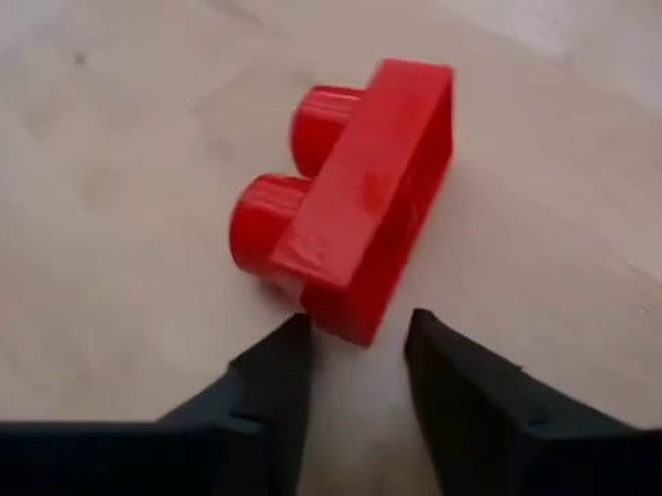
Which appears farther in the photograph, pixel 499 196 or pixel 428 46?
pixel 428 46

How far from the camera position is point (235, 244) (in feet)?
0.319

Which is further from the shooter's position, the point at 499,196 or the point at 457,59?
the point at 457,59

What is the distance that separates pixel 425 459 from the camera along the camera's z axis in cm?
9.5

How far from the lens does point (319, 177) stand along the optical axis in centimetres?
9.0

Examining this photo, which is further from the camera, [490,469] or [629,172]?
[629,172]

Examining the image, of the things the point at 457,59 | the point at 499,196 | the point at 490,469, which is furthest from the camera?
the point at 457,59

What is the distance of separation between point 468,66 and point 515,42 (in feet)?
0.061

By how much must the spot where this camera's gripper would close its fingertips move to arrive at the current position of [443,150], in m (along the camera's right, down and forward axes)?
(0.019, -0.043, 0.000)

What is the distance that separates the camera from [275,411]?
0.200 ft

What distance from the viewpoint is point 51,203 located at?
0.138 metres

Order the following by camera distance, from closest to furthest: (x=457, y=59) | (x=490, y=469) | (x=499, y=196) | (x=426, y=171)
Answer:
(x=490, y=469), (x=426, y=171), (x=499, y=196), (x=457, y=59)

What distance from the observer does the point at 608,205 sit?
11.7 cm

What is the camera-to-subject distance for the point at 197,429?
3.5cm

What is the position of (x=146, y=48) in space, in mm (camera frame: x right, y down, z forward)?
(-70, -75, 167)

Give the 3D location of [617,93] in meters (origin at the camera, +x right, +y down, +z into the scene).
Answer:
(0.084, -0.046, 0.133)

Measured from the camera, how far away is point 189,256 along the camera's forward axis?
124 millimetres

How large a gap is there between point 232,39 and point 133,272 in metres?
0.095

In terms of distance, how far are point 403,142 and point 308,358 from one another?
4.7cm

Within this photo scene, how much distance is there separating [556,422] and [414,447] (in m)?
0.044

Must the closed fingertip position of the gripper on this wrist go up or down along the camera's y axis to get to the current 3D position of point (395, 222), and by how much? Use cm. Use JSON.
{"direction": "up", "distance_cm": 2.4}

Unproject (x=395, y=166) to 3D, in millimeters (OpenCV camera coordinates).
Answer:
(13, -16, 88)

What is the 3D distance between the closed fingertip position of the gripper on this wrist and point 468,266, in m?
0.031

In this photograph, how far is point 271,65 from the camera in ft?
0.508

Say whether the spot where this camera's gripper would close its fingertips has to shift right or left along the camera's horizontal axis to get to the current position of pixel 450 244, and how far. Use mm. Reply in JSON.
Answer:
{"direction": "right", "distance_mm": 23}

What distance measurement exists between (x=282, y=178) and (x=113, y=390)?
0.221ft

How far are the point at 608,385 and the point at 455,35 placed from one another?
4.59 inches
